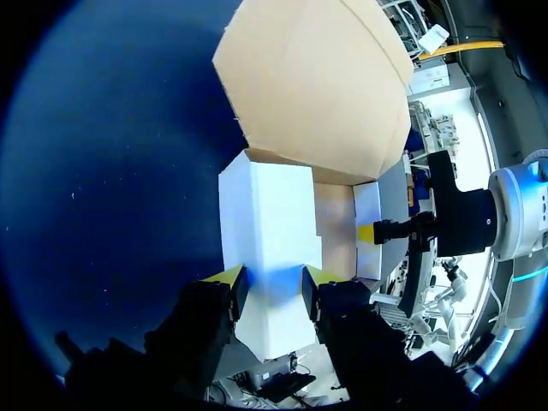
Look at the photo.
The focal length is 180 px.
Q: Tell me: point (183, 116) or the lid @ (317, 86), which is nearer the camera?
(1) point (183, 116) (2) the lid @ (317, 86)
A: 2
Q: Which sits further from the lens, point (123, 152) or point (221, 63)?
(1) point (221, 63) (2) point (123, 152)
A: 2
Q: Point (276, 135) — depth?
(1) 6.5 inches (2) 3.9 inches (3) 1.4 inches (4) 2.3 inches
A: 2
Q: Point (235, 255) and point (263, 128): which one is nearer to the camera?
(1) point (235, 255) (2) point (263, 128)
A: 2
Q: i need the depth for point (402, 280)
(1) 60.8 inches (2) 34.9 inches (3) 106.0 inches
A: 3
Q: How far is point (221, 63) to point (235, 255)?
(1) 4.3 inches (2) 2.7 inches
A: 1
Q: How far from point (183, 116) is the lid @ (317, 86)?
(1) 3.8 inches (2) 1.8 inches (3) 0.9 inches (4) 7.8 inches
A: 1
